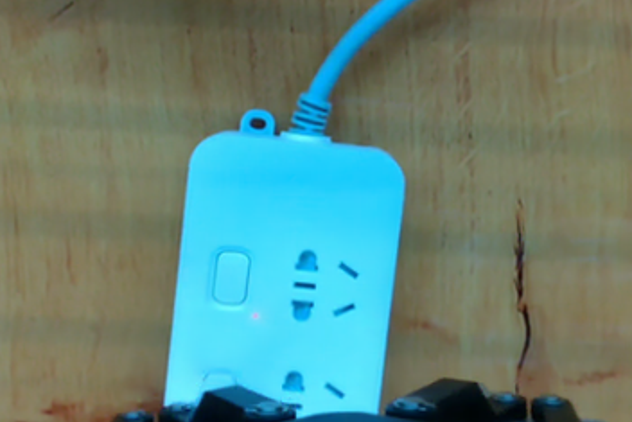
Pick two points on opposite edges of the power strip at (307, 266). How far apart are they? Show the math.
Real size ≈ 7.3 cm
Opposite edges: (180, 253), (394, 276)
Size in pixels = √((394 − 180)² + (276 − 253)²) = 215 px
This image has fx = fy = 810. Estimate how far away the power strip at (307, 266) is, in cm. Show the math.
Depth = focal length × real size / size in pixels = 810 × 7.3 / 215 = 27.5 cm
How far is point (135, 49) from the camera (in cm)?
29.6
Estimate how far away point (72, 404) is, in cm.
30.6
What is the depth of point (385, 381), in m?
0.311
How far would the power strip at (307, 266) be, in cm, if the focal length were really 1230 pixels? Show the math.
Depth = focal length × real size / size in pixels = 1230 × 7.3 / 215 = 41.8 cm
